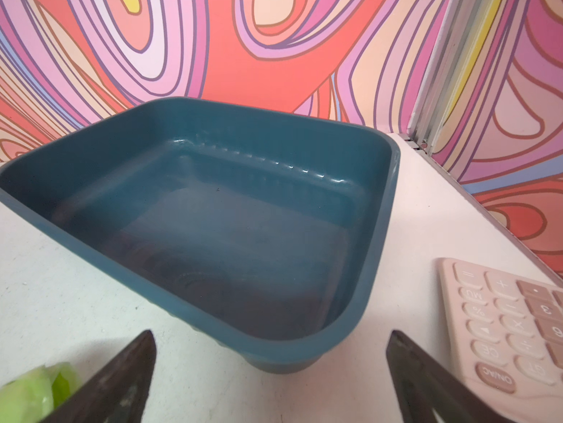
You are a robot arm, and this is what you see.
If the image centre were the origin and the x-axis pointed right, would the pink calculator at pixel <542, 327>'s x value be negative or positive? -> positive
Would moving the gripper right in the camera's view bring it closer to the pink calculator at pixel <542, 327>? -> yes
